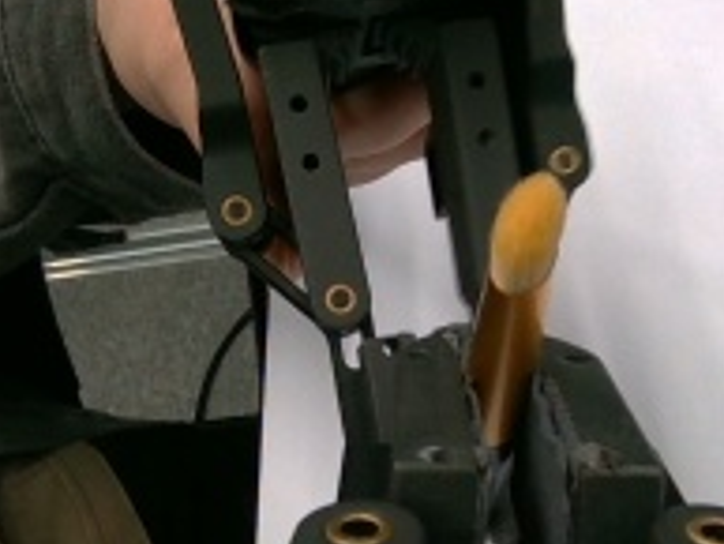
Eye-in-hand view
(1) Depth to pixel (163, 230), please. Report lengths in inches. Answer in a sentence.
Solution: The camera is separated from pixel (163, 230) by 51.3 in.
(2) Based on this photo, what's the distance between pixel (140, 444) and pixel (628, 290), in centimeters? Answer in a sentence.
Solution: Pixel (140, 444) and pixel (628, 290) sit about 26.1 cm from each other.
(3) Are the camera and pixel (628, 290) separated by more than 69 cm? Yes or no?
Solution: No.
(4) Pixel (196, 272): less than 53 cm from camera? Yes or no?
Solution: No.
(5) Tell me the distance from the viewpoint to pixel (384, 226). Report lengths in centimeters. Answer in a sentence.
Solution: Pixel (384, 226) sits 35.3 cm from the camera.
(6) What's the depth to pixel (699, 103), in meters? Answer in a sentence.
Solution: In this image, the depth of pixel (699, 103) is roughly 0.369 m.
